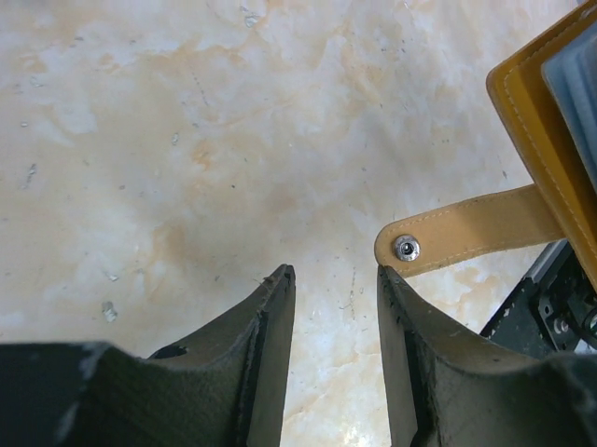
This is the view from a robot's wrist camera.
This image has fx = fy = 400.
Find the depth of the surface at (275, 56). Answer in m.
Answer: roughly 0.239 m
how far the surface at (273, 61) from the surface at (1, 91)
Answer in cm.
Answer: roughly 13.1 cm
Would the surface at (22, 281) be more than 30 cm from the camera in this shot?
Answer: nope
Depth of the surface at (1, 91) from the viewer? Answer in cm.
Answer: roughly 17.3 cm
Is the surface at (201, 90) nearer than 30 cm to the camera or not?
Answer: yep
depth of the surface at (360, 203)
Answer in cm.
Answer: roughly 25.7 cm
